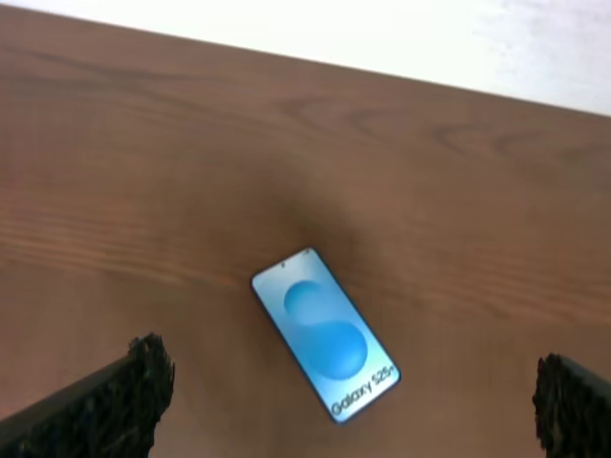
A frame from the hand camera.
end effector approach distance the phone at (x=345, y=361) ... 21.4 centimetres
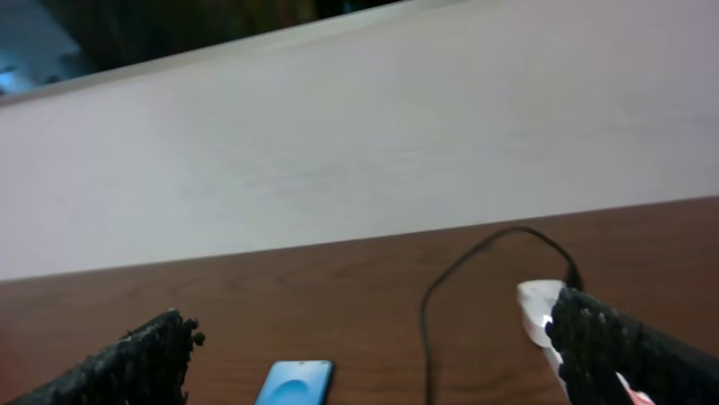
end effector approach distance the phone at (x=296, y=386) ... 20.0 centimetres
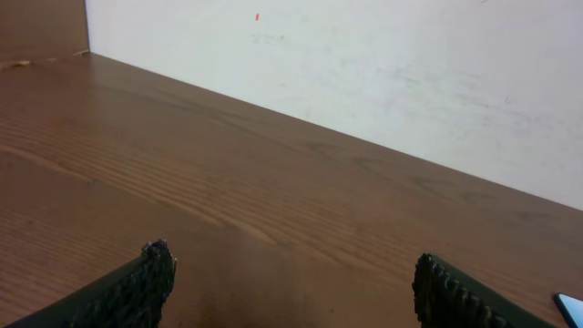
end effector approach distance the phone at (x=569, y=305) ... 16.9 centimetres
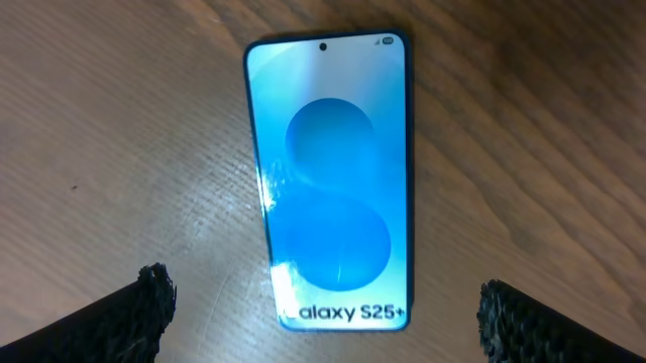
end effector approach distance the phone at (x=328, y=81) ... 8.5 centimetres
